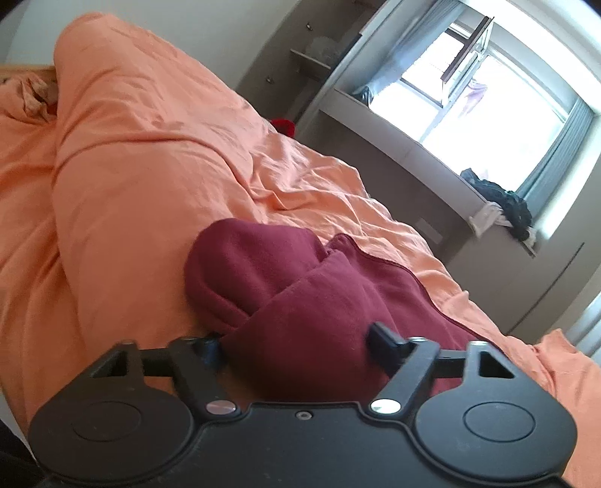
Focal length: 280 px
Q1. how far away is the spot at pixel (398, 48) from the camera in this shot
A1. Maybe 69 in.

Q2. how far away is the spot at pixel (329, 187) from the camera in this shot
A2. Maybe 24 in.

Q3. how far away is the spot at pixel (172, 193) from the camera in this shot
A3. Maybe 7 in.

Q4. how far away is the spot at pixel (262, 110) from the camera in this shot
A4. Maybe 81 in.

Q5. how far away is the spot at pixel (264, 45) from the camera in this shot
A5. Maybe 60 in.

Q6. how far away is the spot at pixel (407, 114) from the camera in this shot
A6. Maybe 83 in.

